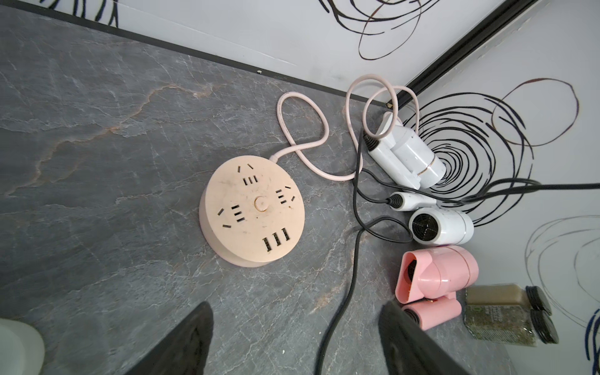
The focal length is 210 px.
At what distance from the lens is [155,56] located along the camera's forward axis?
0.247 metres

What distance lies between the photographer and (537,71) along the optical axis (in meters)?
0.412

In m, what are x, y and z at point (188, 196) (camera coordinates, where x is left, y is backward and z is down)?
(0.109, -0.210, 0.006)

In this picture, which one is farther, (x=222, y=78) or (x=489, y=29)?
(x=489, y=29)

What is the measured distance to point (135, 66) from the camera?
230 mm

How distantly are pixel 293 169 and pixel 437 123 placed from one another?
1.551ft

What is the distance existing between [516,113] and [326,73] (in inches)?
15.96

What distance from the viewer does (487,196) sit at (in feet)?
1.590

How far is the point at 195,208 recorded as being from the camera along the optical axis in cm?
20.9

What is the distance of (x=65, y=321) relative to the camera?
0.139 m

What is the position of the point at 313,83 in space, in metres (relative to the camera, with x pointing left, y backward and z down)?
(-0.034, -0.444, -0.209)

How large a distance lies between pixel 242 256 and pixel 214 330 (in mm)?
62

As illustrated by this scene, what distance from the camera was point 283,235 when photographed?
8.56 inches

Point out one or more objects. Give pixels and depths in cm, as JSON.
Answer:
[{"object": "pink blow dryer", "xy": [435, 273], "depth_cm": 29.4}, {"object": "worktop", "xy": [97, 162], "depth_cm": 18.0}]

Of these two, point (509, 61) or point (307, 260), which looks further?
point (509, 61)

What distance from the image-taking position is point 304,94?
0.383 metres

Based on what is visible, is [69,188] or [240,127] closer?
[69,188]

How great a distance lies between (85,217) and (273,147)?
7.86 inches
